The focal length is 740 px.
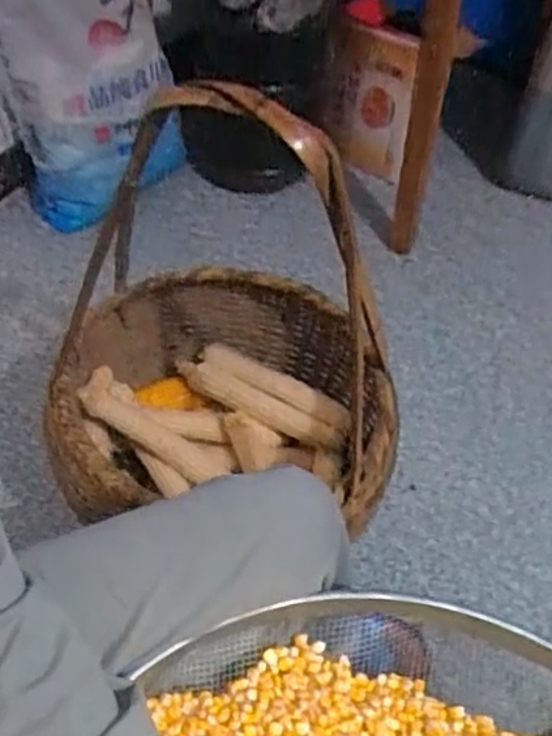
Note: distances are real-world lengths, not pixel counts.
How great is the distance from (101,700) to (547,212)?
4.452 feet

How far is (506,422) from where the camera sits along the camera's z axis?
3.982 feet

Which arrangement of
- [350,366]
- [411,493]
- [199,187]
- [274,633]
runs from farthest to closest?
[199,187]
[411,493]
[350,366]
[274,633]

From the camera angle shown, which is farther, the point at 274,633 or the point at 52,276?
the point at 52,276

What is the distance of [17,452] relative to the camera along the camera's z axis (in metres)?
1.05

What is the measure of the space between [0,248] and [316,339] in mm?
668

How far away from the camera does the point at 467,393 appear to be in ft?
4.09

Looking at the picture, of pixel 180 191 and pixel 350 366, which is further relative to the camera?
pixel 180 191

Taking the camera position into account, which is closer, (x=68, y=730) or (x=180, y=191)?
(x=68, y=730)

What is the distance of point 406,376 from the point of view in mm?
1259

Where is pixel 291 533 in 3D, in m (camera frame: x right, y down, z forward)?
(0.011, 0.116, 0.513)

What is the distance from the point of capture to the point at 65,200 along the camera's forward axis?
1283 mm

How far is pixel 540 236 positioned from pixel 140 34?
0.82 meters

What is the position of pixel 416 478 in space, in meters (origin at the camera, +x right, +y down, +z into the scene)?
(0.209, 0.169, 1.128)

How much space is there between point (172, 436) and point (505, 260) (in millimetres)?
823

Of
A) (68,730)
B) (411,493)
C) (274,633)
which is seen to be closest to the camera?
(68,730)

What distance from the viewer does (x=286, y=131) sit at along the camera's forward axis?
0.57 metres

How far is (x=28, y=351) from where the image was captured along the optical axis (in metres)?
1.18

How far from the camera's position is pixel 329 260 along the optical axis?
137.9cm

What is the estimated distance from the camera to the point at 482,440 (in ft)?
3.91

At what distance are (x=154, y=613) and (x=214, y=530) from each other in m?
0.07

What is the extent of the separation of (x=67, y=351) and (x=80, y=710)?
45.1 cm

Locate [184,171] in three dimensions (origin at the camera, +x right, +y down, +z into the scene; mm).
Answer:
(-171, -350, 1400)
